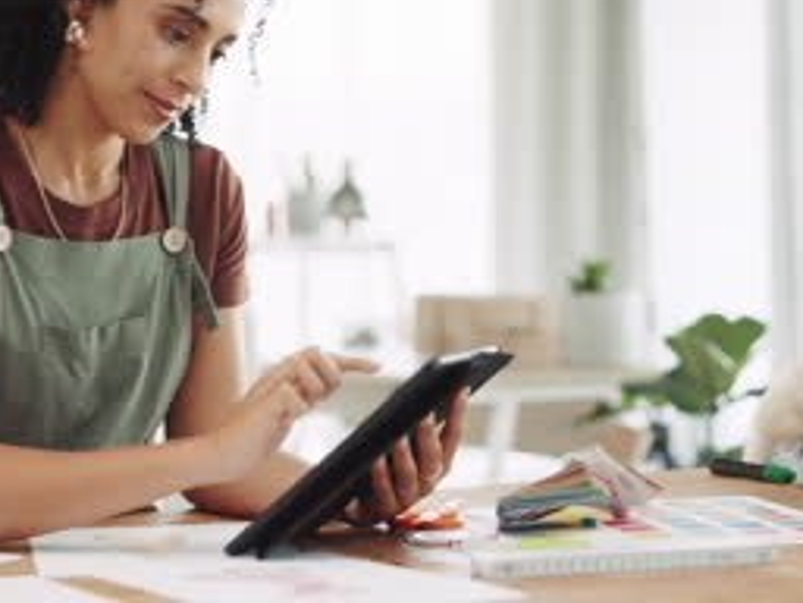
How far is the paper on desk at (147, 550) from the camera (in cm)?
114.1
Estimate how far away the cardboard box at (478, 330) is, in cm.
393.9
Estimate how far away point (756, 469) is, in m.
1.446
